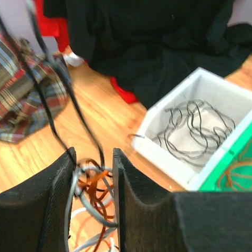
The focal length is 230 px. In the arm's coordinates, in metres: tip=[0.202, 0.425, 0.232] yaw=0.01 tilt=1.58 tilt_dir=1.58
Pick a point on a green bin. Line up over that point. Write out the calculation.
Green bin: pixel (240, 138)
Where the gripper would land: (113, 240)
Gap right in the picture ≈ 0.179 m
Gap up in the picture ≈ 0.100 m
Picture right, in the arm's axes = (cos(yaw), sin(yaw)) = (cos(0.01), sin(0.01)) = (1.000, 0.010)
Picture up, in the arm's axes = (-sin(yaw), cos(yaw)) = (-0.010, 1.000)
Move = gap right * picture right + gap up * picture up = 0.179 * (1.000, 0.010) + 0.100 * (-0.010, 1.000) = (0.178, 0.102) m
Target = tip + move = (0.202, 0.425) + (0.178, 0.102) = (0.380, 0.527) m
Length of the move = sqrt(0.178^2 + 0.102^2) = 0.205 m
Lined up before moving (within 0.02 m)? 0.205 >= 0.02, so no
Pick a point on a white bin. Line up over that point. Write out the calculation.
White bin: pixel (167, 160)
Where the gripper would land: (113, 240)
Gap right in the picture ≈ 0.086 m
Gap up in the picture ≈ 0.096 m
Picture right, in the arm's axes = (cos(yaw), sin(yaw)) = (cos(0.01), sin(0.01)) = (1.000, 0.010)
Picture up, in the arm's axes = (-sin(yaw), cos(yaw)) = (-0.010, 1.000)
Move = gap right * picture right + gap up * picture up = 0.086 * (1.000, 0.010) + 0.096 * (-0.010, 1.000) = (0.085, 0.097) m
Target = tip + move = (0.202, 0.425) + (0.085, 0.097) = (0.287, 0.522) m
Length of the move = sqrt(0.085^2 + 0.097^2) = 0.129 m
Lined up before moving (within 0.02 m)? 0.129 >= 0.02, so no
